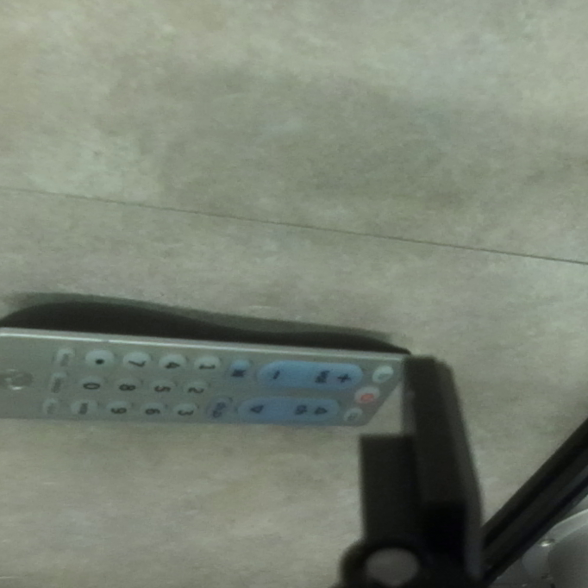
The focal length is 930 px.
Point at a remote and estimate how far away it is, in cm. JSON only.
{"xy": [86, 360], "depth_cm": 30.3}
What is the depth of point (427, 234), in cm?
31.9
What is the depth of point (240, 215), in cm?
29.8
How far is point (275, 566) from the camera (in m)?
0.53
